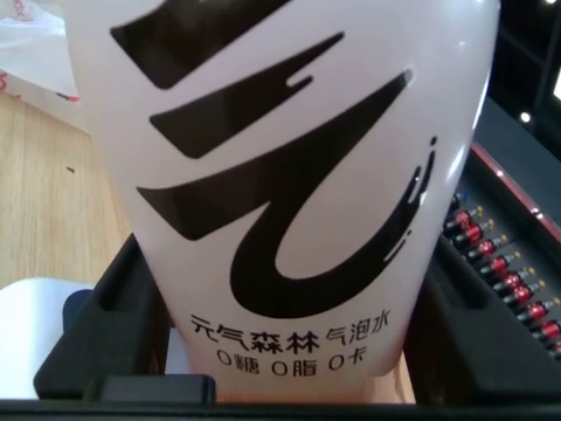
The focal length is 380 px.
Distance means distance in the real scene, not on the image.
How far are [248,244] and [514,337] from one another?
0.05 metres

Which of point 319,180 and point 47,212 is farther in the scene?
point 47,212

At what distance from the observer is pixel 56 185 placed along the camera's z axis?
24.2cm

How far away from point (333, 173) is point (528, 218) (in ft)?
8.61

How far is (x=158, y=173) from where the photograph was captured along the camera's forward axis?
0.06m

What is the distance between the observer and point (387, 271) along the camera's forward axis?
6.9cm

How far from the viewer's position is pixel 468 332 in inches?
2.95

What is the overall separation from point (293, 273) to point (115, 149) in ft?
0.12

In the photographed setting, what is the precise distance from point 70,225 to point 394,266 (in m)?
0.23

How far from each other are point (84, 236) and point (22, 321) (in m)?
0.14

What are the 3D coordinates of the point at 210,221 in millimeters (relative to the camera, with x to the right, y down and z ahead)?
(-11, 2, 61)

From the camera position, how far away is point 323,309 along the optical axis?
0.230ft

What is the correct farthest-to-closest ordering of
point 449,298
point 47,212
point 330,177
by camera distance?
point 47,212 > point 449,298 > point 330,177

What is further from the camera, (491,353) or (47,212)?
(47,212)

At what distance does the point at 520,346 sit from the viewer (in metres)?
0.07

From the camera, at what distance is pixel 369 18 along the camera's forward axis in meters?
0.05

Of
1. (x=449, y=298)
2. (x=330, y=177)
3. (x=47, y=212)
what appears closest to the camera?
(x=330, y=177)

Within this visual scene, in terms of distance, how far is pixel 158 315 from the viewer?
0.08 m

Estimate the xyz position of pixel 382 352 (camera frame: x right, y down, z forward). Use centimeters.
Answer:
(2.2, 3.1, 8.4)

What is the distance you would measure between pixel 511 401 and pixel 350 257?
35 millimetres

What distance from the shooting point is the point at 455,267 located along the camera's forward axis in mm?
91

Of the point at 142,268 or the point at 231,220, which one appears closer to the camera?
the point at 231,220

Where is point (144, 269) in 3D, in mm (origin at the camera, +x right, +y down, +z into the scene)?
(-33, 14, 88)
